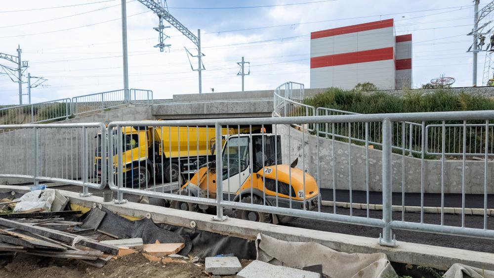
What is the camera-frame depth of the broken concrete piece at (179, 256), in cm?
382.6
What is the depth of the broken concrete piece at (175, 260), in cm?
369.6
